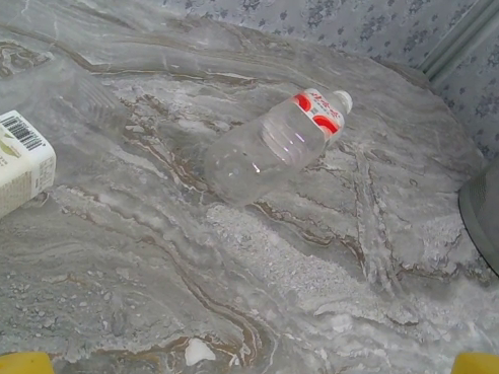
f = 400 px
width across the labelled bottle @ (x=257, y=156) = 2.3 inches.
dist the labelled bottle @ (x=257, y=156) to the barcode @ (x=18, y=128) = 6.5 inches.
